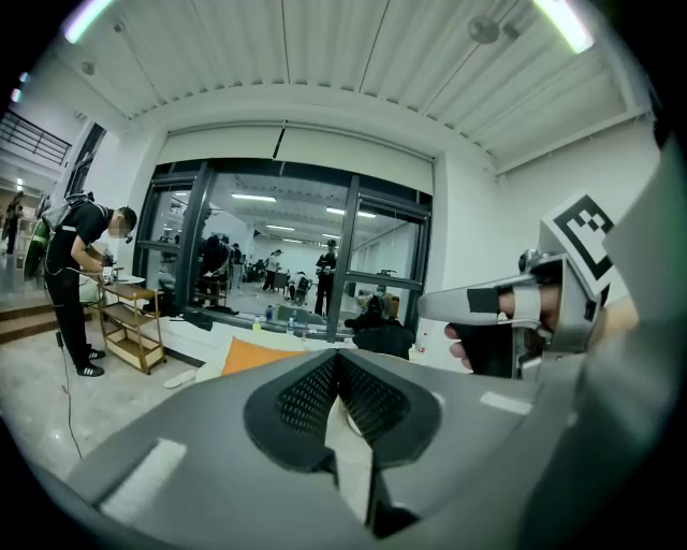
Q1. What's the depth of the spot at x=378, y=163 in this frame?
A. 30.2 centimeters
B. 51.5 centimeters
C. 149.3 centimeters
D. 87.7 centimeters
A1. C

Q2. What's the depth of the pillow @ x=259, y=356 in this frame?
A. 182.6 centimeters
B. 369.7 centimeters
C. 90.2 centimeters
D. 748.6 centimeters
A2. C

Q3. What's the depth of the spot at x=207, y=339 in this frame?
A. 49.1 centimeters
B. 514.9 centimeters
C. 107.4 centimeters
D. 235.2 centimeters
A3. C

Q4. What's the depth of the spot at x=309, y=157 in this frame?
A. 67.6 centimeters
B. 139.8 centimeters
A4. B

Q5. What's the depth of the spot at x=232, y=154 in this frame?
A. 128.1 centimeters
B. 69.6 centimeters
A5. A

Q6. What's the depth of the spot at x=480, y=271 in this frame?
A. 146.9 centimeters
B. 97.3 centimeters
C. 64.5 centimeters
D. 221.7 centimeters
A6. A

